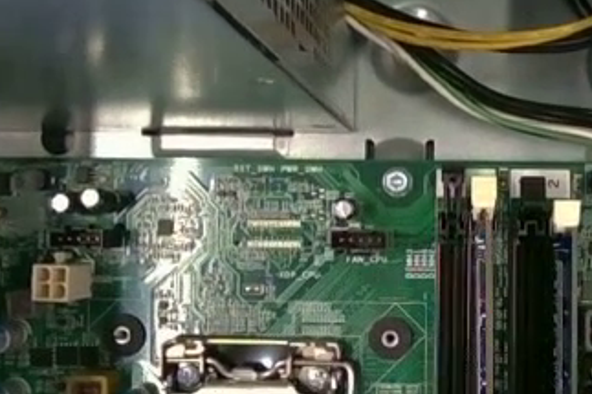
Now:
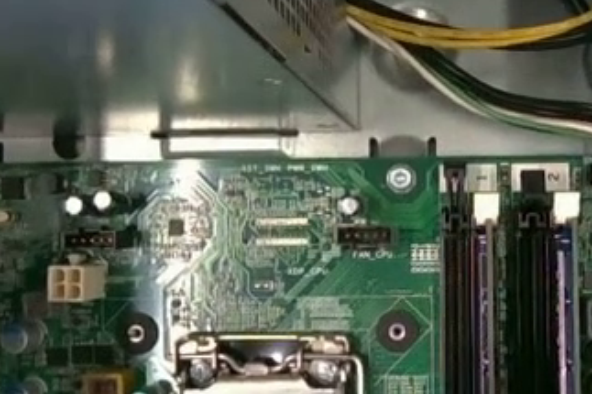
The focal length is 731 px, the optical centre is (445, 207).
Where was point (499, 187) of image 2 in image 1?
[497, 193]
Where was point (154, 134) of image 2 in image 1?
[146, 131]
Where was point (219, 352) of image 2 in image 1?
[206, 356]
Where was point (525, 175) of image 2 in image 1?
[524, 181]
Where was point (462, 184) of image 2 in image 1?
[460, 189]
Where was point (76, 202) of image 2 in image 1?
[62, 199]
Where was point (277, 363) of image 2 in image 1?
[266, 369]
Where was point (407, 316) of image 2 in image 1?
[401, 323]
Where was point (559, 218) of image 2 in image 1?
[559, 227]
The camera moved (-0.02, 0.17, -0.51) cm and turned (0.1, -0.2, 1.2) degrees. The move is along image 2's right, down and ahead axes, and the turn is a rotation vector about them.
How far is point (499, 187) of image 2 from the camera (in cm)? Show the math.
In image 1: (497, 193)
Lens distortion: small
Without the rotation = (497, 193) rotated by (-0.1, 0.2, -1.2) degrees = (499, 193)
Disparity in y = 193 - 187 = 6 px, too small to triangulate
Estimated depth ≈ 19.9 cm
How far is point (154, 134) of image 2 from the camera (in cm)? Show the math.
In image 1: (146, 131)
Lens distortion: small
Without the rotation = (146, 131) rotated by (-0.1, 0.2, -1.2) degrees = (148, 139)
Disparity in x = 148 - 154 = -6 px, too small to triangulate
Estimated depth ≈ 21.3 cm
